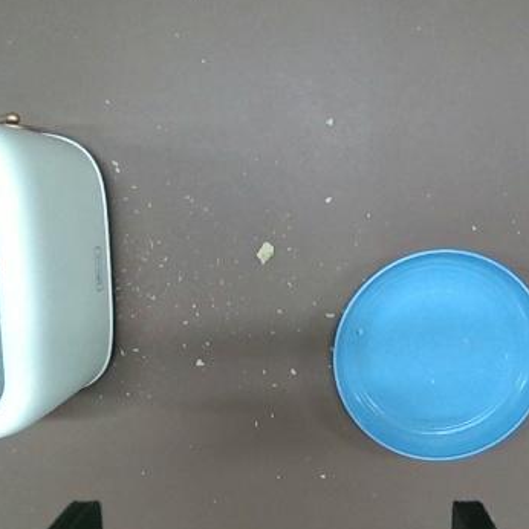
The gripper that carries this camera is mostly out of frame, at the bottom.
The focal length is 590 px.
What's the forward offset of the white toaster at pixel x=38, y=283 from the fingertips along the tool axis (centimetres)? 24.1 cm ahead.
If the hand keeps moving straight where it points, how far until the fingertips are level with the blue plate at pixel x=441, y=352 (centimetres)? 39.5 cm in the pointing direction.
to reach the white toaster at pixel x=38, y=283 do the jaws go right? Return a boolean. False
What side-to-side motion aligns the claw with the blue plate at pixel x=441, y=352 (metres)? Probably 0.127 m to the right.
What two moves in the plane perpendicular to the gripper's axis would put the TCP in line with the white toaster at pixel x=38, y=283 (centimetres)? Move the gripper 17.9 cm to the left and 4.5 cm up.
